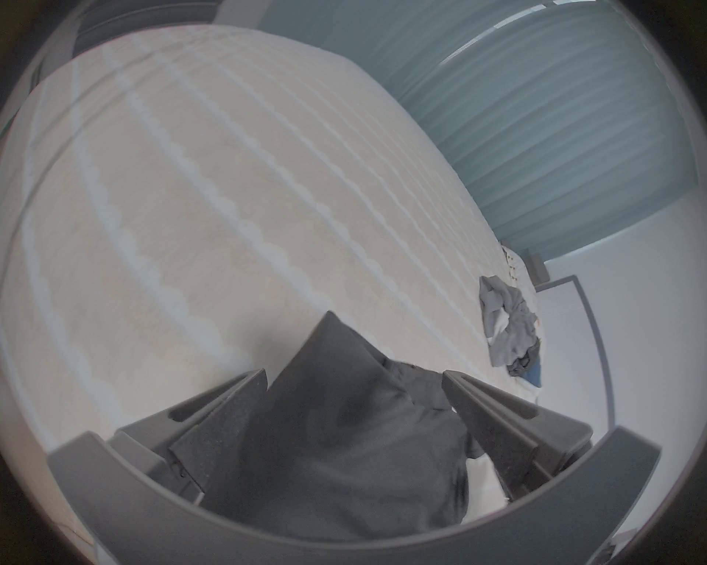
the surface at column 358, row 251 distance from the surface at column 397, row 245 = 0.079 m
nearer the camera, the surface at column 325, row 232 or the surface at column 475, row 128 = The surface at column 325, row 232
distance from camera to the surface at column 213, row 224 = 0.125 m
depth at the surface at column 397, row 245 = 0.261 m
nearest pick (the surface at column 383, row 299, the surface at column 506, row 184) = The surface at column 383, row 299
